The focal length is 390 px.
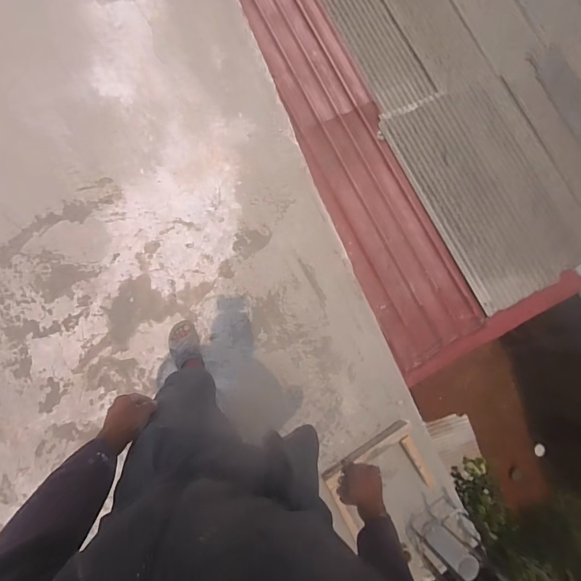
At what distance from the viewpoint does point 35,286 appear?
57.23 inches

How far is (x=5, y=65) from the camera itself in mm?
1565

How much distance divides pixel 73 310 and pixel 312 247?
96.1 centimetres

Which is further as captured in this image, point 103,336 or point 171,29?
point 171,29

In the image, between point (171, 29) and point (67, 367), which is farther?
point (171, 29)

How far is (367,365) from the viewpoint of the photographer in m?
1.616

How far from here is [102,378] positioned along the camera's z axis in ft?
4.822

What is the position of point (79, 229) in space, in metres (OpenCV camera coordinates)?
(-0.807, -0.234, 1.491)

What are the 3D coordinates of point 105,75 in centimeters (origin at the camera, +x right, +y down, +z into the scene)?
(-74.6, -86.8, 157.3)

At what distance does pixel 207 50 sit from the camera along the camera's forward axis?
163.6cm

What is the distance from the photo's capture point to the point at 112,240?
4.940ft

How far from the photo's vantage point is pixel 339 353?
5.269ft

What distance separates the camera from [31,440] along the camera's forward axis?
4.718 ft

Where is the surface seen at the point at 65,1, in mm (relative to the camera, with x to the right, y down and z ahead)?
(-919, -1182, 1598)

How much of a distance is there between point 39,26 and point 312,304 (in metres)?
1.597

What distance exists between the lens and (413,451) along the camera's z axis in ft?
5.222

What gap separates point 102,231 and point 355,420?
1.251m

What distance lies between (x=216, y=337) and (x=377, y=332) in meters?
0.656

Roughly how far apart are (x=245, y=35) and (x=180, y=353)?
1.334 metres

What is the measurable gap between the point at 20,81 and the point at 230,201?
96.2cm
